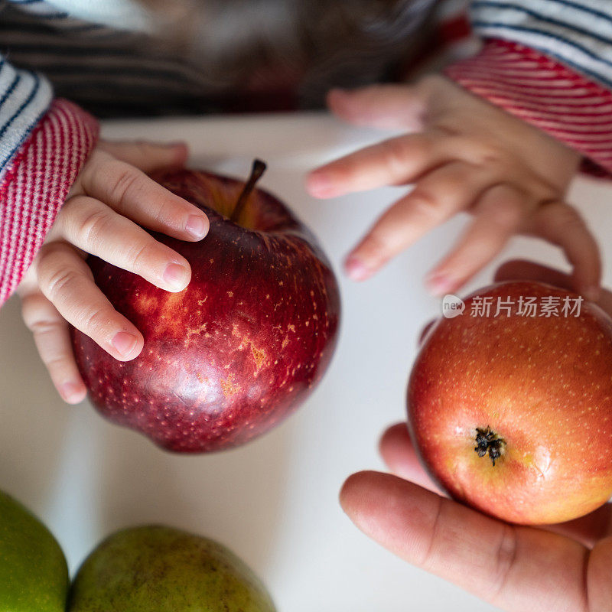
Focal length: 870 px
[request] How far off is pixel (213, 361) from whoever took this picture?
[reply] I'd estimate 9 inches.
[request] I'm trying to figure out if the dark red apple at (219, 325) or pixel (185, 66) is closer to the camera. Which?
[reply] The dark red apple at (219, 325), I think.
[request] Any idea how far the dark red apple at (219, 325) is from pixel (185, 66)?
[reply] Just about 6 inches.
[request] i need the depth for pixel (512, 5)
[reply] Its depth is about 12 inches.
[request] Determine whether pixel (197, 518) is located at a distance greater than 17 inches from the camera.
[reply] No.
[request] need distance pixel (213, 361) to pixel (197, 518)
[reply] I get 3 inches.
